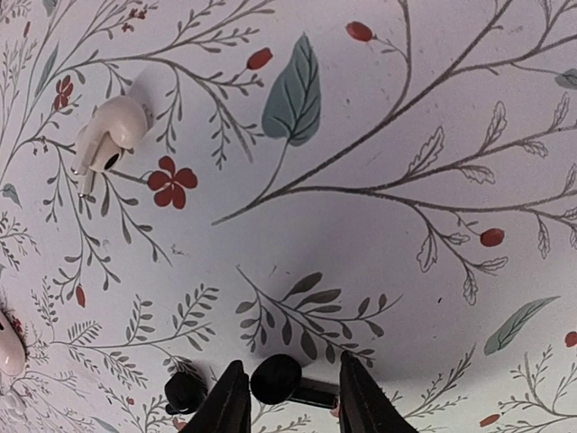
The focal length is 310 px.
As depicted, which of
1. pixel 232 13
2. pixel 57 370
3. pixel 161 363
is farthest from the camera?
pixel 57 370

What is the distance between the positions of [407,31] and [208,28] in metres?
0.062

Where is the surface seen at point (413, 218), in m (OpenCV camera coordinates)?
(0.035, 0.001, 0.082)

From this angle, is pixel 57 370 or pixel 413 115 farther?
pixel 57 370

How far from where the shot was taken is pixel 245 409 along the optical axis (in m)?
0.089

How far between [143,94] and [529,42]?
0.424 ft

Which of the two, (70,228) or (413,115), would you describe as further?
(70,228)

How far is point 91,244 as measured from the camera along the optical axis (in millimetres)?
111

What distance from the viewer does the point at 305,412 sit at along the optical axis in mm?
101

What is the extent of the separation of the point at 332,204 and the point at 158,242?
0.203 ft

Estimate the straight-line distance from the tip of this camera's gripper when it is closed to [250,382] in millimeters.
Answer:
16

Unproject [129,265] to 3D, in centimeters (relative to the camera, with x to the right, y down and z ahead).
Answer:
(-6.2, 2.0, 10.8)

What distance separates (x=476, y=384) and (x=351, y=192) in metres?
0.083

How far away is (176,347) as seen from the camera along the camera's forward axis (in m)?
0.109

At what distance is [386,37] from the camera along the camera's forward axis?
0.075 meters

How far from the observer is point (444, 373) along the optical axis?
87 millimetres

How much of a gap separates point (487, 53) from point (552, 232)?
0.190 feet

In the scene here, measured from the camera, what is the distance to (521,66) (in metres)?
0.067

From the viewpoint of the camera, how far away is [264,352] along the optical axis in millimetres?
100

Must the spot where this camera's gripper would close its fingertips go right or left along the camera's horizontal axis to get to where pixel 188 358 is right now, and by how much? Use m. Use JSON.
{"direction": "left", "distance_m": 0.041}

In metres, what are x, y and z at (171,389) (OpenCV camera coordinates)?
(-0.047, 0.070, 0.104)

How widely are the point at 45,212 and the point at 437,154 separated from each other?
6.49 inches

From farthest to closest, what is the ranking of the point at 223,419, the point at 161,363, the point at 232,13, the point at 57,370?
the point at 57,370 → the point at 161,363 → the point at 232,13 → the point at 223,419

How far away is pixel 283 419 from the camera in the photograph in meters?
0.104

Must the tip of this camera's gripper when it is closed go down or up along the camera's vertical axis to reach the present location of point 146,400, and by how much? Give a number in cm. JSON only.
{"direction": "down", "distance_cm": 3.9}

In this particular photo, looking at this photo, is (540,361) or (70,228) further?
(70,228)

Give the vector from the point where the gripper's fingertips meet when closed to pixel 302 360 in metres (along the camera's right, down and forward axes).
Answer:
(0.003, -0.003, 0.004)
